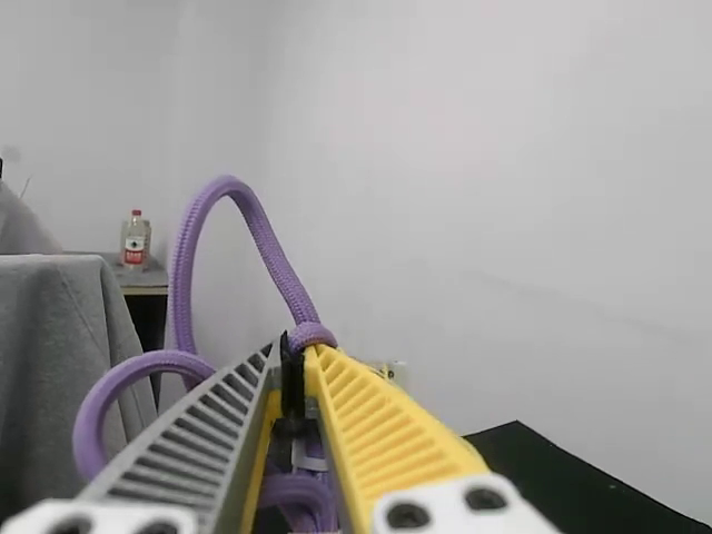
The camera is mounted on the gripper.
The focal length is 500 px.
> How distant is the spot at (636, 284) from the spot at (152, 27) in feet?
approximately 5.8 feet
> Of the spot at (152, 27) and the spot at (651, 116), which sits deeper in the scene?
the spot at (152, 27)
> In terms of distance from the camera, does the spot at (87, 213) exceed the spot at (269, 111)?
yes
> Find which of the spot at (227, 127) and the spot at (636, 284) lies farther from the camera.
the spot at (227, 127)
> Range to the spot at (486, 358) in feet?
approximately 2.9 feet
